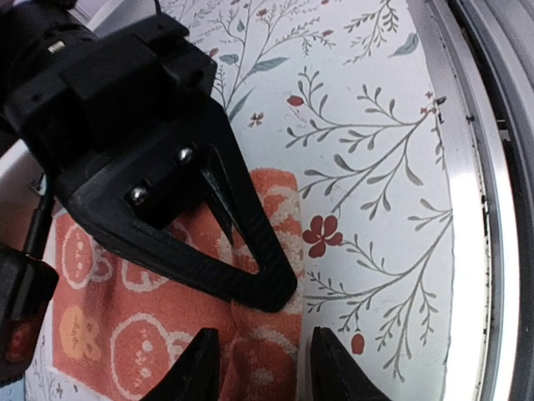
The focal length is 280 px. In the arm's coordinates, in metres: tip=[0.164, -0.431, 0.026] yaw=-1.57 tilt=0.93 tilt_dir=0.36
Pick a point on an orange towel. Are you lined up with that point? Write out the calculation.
Orange towel: at (125, 321)
Where the gripper would land if lowered straight down: (268, 340)
Offset right in the picture ≈ -0.089 m
Offset up in the picture ≈ 0.000 m
Picture right, in the arm's axes = (cos(yaw), sin(yaw)) = (cos(-1.57), sin(-1.57)) = (0.001, -1.000)
Picture up, in the arm's axes = (-sin(yaw), cos(yaw)) = (1.000, 0.001)
Move = offset right * picture right + offset up * picture up = -0.089 * (0.001, -1.000) + 0.000 * (1.000, 0.001) = (0.000, 0.089) m
Goal = tip + move = (0.164, -0.431) + (0.000, 0.089) = (0.164, -0.342) m
Length of the move = sqrt(0.000^2 + 0.089^2) = 0.089 m
Lined up (within 0.02 m)? 0.089 >= 0.02, so no
